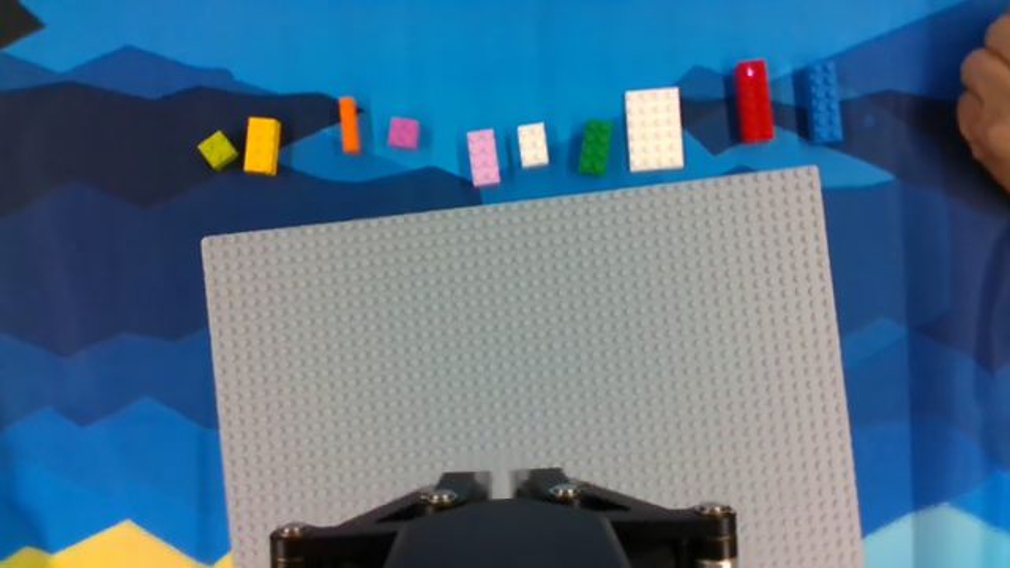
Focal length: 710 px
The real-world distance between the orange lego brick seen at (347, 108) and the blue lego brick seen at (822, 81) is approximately 24.2 centimeters.
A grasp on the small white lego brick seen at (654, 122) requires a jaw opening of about 2.6 centimeters.
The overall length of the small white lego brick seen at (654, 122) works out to 4.0 centimeters.
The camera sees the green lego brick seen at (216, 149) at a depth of 37.3 centimeters.
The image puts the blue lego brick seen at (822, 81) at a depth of 36.2 centimeters.
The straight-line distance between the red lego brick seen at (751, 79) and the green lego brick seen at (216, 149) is 27.6 centimeters.
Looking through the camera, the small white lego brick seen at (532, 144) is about 36.3 centimeters away.
